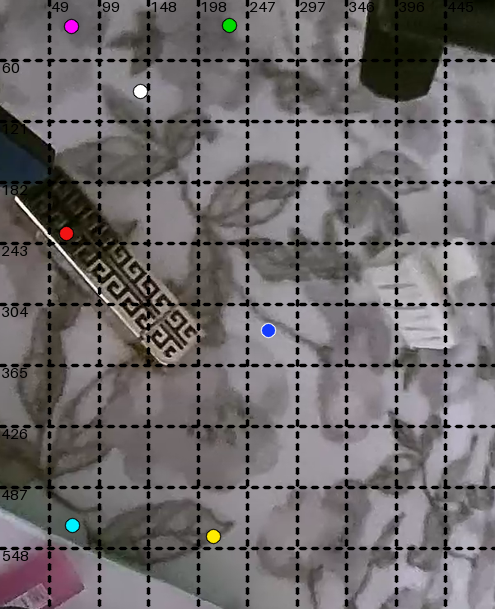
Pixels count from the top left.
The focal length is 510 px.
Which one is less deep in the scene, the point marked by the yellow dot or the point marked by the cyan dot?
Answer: point marked by the cyan dot
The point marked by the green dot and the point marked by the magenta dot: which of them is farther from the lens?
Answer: point marked by the green dot
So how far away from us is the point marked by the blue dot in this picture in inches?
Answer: 8.2
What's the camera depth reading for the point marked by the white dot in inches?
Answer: 7.4
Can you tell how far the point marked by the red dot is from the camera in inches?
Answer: 6.1
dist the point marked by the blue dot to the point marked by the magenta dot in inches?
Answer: 5.9
